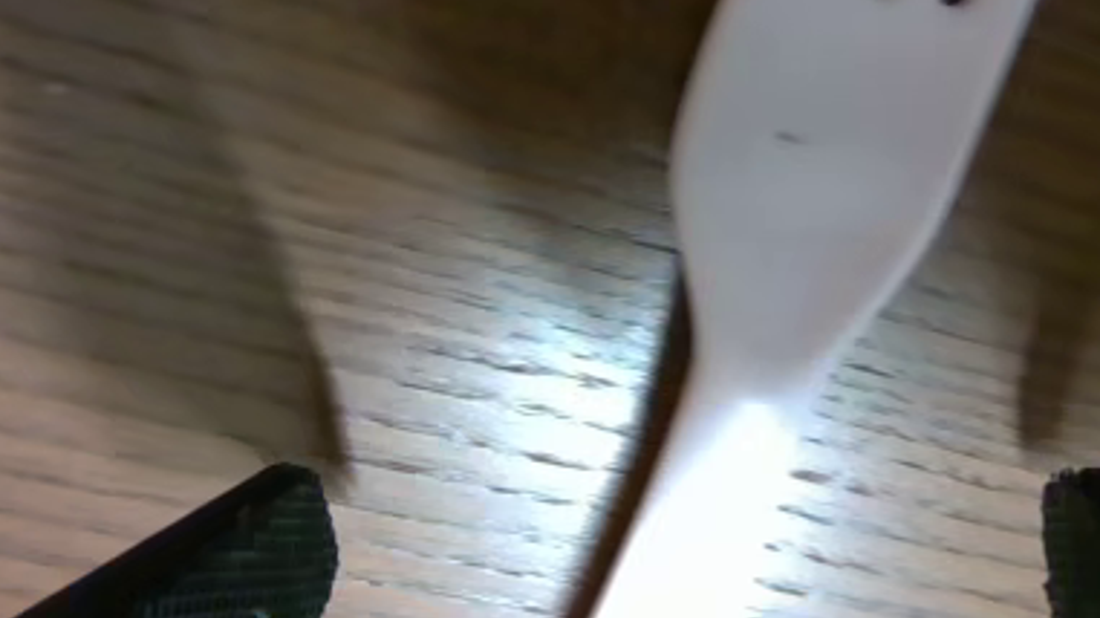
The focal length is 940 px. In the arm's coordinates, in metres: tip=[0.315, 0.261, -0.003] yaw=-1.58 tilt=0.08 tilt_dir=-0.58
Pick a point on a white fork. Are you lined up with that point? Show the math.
White fork: at (847, 82)
Going straight down, the gripper lands at: (666, 484)
Error right in the image: about 0.017 m
Error up in the image: about 0.044 m
Image right, in the arm's axes = (cos(yaw), sin(yaw)) = (cos(-1.58), sin(-1.58)) = (-0.009, -1.000)
Image up, in the arm's axes = (-sin(yaw), cos(yaw)) = (1.000, -0.009)
Move = error right * image right + error up * image up = 0.017 * (-0.009, -1.000) + 0.044 * (1.000, -0.009) = (0.044, -0.017) m
Target = tip + move = (0.315, 0.261) + (0.044, -0.017) = (0.359, 0.244) m
Length of the move = sqrt(0.044^2 + (-0.017)^2) = 0.047 m
Lined up (within 0.02 m)? 0.047 >= 0.02, so no
